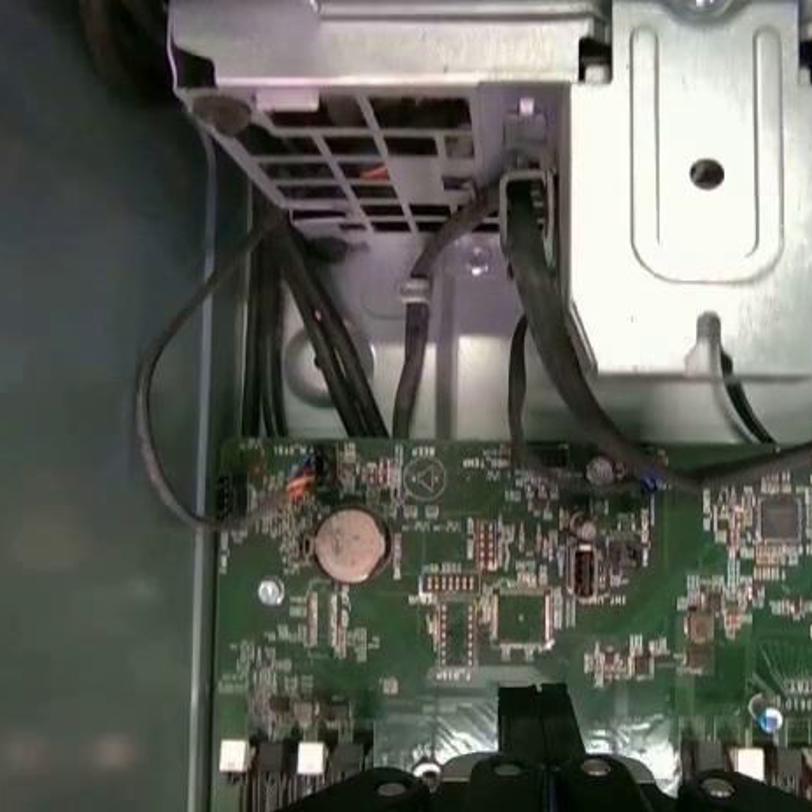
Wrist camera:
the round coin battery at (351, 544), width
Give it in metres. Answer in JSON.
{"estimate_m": 0.022}
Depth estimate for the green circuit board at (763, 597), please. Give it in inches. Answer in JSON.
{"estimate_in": 7.8}
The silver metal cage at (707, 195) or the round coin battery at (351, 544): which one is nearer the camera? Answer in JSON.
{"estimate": "silver metal cage"}
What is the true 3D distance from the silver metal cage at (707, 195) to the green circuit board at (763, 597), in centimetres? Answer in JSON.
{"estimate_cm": 12.4}
